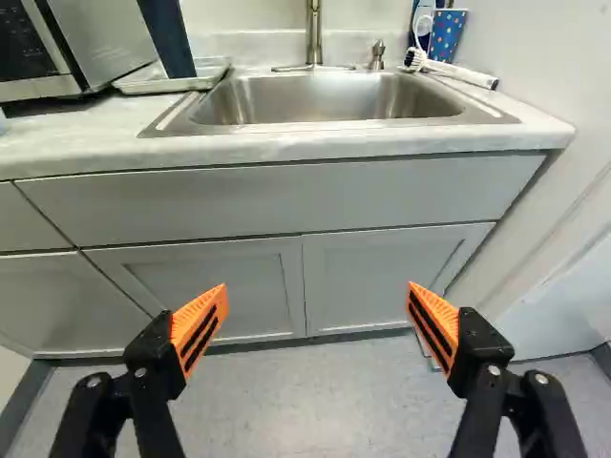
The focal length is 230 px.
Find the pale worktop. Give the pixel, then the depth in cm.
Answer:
(86,141), 35.0 cm

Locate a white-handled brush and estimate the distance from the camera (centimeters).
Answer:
[457, 72], 60.3 centimeters

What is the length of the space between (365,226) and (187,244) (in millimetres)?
378

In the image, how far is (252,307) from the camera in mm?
710

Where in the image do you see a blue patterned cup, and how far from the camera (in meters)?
(448, 35), 0.643 meters

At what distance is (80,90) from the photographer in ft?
1.411

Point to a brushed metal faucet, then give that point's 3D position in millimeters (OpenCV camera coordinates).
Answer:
[315,33], at (4, -635, 703)

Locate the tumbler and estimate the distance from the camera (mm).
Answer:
(164, 35), 516 mm

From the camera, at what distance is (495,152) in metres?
0.397

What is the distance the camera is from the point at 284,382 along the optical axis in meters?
0.861

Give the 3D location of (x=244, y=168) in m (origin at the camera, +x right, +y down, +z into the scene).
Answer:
(-0.111, -0.111, 0.366)

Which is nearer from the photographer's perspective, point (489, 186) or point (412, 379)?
point (489, 186)

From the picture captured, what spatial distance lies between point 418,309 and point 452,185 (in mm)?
369

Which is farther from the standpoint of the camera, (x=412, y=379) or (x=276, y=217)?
(x=412, y=379)

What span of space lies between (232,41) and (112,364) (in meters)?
1.243

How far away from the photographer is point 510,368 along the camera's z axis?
2.939ft

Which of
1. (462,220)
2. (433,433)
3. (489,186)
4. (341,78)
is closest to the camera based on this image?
(489,186)

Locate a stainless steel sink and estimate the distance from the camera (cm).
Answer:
(334,100), 73.2 cm

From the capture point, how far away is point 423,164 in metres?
0.395

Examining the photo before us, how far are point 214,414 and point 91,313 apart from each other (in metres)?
0.513

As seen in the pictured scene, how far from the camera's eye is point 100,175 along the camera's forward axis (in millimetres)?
349

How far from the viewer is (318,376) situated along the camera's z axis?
0.877 m

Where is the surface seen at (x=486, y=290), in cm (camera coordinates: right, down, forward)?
(48.3, 14.9, 63.6)
